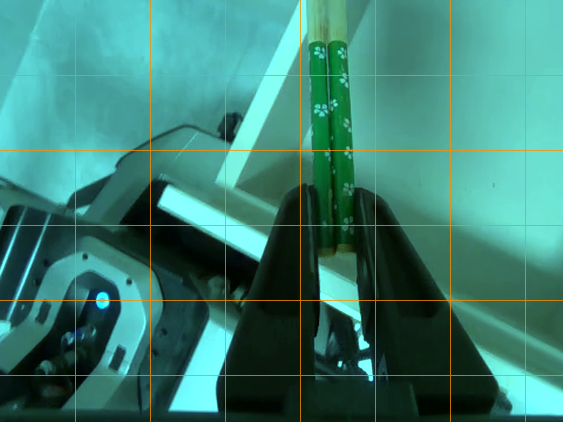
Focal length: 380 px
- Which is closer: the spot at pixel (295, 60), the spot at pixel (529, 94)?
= spot at pixel (295, 60)
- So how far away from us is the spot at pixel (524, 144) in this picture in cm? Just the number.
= 41.4
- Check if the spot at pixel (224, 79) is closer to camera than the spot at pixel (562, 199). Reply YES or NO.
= NO
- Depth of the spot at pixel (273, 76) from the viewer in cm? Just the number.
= 33.2
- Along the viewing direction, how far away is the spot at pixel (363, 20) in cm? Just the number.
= 44.7
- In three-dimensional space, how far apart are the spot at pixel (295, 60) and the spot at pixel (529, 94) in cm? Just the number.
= 27.2
